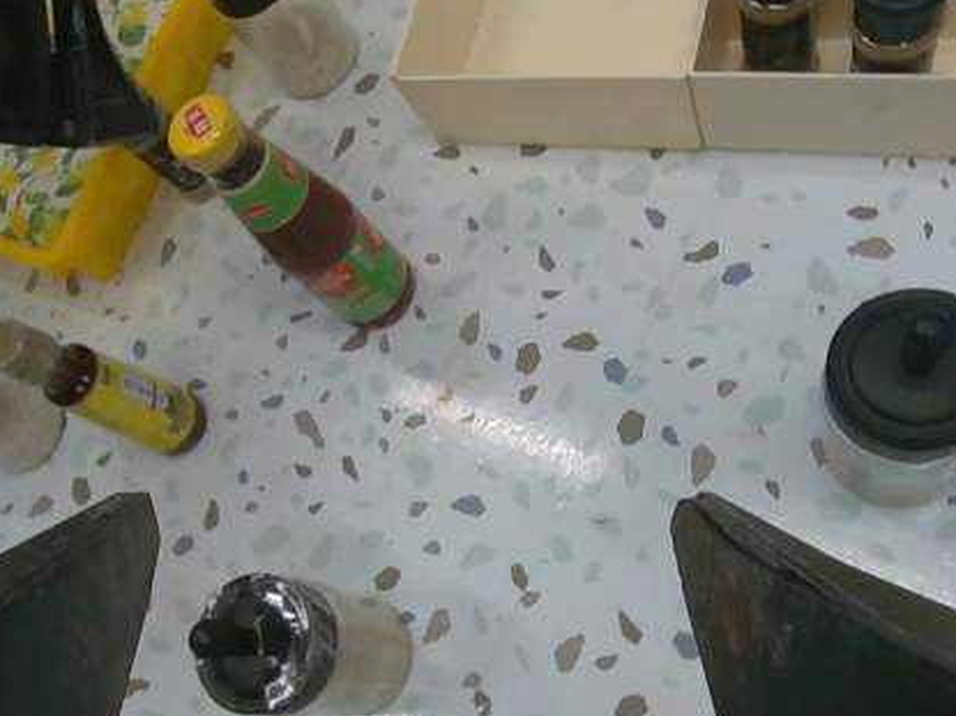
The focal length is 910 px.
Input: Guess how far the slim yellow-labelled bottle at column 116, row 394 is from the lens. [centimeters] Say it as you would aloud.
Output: Fifty-one centimetres.
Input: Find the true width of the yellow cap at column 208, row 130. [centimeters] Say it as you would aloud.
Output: Three centimetres.
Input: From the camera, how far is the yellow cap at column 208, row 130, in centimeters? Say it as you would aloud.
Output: Thirty-nine centimetres.
